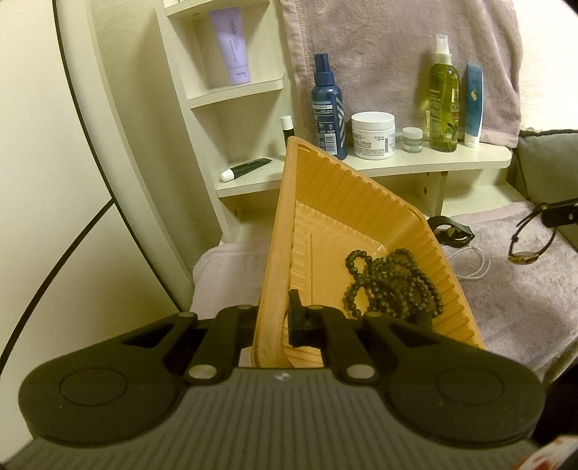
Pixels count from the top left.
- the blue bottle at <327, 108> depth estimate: 31.6 cm
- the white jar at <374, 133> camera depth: 32.4 cm
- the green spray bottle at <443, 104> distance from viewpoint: 30.1 cm
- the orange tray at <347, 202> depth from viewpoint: 30.9 cm
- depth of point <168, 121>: 39.1 cm
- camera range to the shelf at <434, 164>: 32.0 cm
